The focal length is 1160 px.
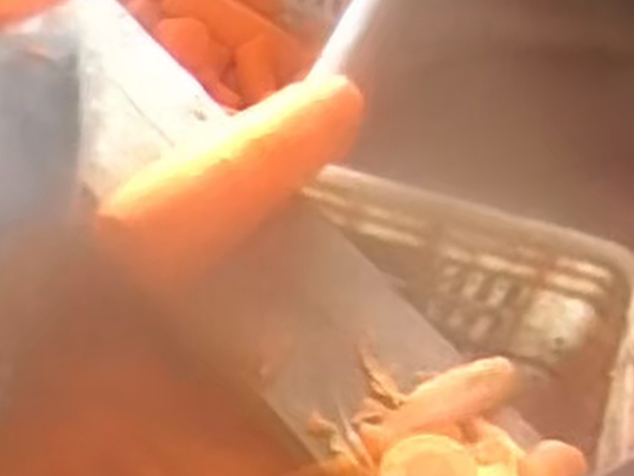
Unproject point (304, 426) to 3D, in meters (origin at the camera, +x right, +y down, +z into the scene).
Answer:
(-0.006, 0.092, 0.564)

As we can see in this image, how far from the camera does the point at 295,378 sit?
573mm

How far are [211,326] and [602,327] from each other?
25.4 cm

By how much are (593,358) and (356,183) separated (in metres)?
0.18

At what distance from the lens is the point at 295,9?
1023mm

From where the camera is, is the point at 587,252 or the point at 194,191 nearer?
the point at 194,191

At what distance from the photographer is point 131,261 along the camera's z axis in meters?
0.56

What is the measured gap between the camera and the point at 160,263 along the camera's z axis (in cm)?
57.1

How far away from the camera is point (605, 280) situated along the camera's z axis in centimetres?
69.3

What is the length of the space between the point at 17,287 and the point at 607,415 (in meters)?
0.32

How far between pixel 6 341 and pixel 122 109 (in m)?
0.15

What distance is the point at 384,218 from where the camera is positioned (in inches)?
27.69

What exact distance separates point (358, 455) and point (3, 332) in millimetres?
208

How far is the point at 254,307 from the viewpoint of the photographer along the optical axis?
1.921 feet

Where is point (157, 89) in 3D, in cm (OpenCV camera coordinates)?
(-9.4, -8.7, 68.1)

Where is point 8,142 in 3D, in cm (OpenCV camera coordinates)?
(-17.2, -5.4, 63.7)

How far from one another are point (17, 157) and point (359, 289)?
202mm

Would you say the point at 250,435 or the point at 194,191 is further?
the point at 250,435

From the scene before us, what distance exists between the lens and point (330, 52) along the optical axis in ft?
2.48

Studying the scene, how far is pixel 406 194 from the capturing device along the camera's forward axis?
0.69 meters
